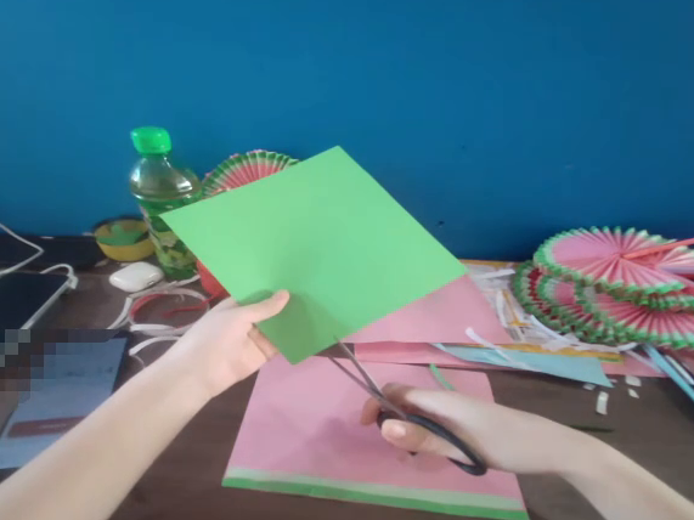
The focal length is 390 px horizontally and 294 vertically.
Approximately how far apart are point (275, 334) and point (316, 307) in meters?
0.04

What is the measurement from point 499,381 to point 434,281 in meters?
0.16

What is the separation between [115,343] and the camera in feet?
1.12

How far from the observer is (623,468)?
207mm

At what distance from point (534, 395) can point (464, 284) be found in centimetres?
17.8

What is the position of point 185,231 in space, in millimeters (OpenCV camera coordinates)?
(-120, -28, 283)

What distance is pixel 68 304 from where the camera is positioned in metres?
0.39

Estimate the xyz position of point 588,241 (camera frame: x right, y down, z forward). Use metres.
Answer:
(0.265, -0.024, 0.458)

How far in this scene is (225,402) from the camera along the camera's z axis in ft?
0.93

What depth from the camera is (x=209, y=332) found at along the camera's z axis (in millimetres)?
245

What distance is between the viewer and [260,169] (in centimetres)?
40.4

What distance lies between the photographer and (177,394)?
0.22 meters

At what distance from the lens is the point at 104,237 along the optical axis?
42.6cm

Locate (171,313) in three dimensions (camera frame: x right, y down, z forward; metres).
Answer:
(-0.187, 0.076, 0.394)

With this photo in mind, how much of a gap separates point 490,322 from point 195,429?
31.8 centimetres

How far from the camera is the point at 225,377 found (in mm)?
239

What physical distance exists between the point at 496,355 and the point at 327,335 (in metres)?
0.19

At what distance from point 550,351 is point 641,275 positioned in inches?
5.05
